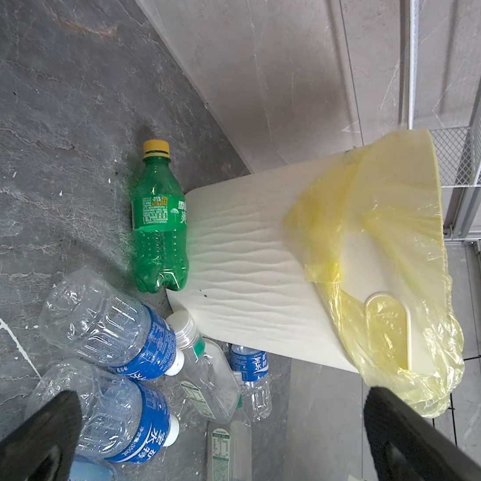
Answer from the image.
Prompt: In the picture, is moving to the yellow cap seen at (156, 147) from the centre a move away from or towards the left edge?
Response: Towards

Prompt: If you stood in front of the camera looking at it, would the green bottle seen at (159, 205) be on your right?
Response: Yes

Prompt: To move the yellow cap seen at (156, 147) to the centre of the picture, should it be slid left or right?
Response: Right

